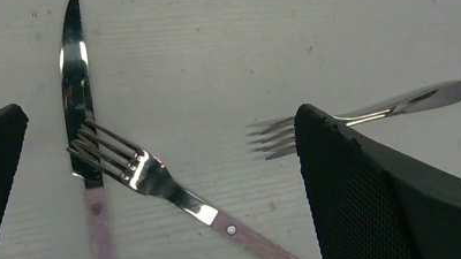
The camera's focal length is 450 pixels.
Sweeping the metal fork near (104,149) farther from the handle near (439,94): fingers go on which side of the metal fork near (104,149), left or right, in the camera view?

right

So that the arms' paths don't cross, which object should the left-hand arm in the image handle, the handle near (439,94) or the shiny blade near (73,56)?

the shiny blade

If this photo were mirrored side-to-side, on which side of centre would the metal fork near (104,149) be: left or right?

right

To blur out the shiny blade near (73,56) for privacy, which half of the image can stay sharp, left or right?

right

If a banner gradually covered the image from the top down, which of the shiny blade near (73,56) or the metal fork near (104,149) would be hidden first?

the shiny blade

